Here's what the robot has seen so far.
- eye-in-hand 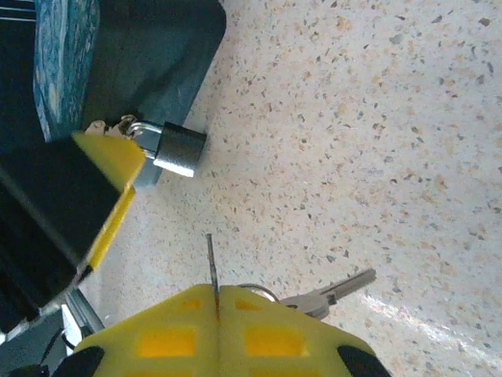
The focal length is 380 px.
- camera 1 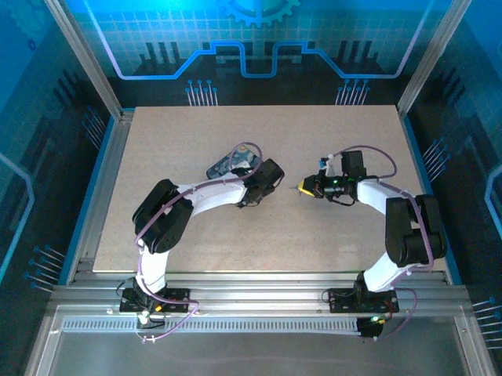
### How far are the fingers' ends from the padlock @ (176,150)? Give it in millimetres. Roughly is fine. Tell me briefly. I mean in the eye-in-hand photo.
The Euclidean distance from the gripper fingertips to the padlock @ (176,150) is 149 mm.

